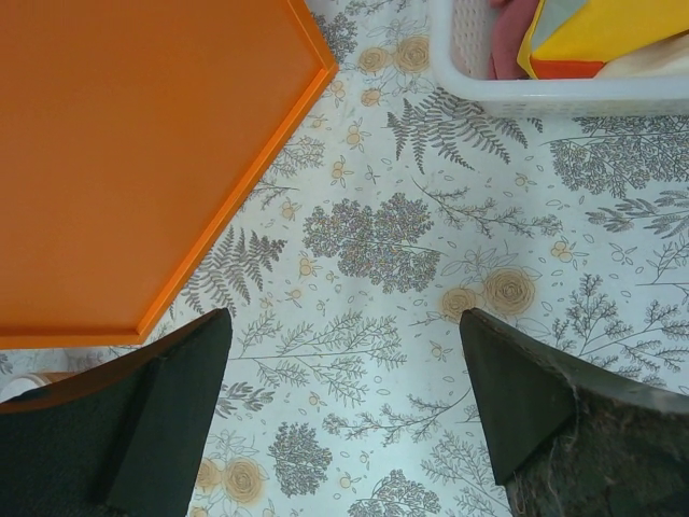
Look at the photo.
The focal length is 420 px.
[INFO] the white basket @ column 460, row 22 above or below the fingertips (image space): Above
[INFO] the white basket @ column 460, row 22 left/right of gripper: Right
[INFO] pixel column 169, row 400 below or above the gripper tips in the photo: Below
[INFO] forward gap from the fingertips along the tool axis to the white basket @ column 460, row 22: 245 mm
